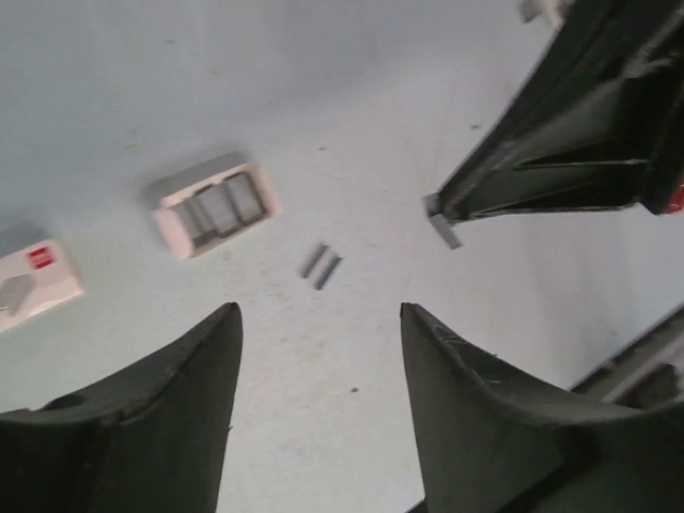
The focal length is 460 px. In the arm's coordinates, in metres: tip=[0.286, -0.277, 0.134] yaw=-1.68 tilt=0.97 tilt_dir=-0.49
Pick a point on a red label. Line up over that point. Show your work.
Red label: at (41, 257)
Going straight down, the gripper lands at: (217, 288)
Gap right in the picture ≈ -0.085 m
Gap up in the picture ≈ 0.019 m
Picture right, in the arm's axes = (cos(yaw), sin(yaw)) = (cos(-1.68), sin(-1.68)) = (-0.109, -0.994)
Picture up, in the arm's axes = (-sin(yaw), cos(yaw)) = (0.994, -0.109)
Move = gap right × picture right + gap up × picture up = -0.085 × (-0.109, -0.994) + 0.019 × (0.994, -0.109) = (0.028, 0.082) m
New position = tip + move = (0.286, -0.277) + (0.028, 0.082) = (0.314, -0.195) m
Length of the move = √(0.028² + 0.082²) = 0.087 m
Already lined up (within 0.02 m)? 0.087 ≥ 0.02, so no
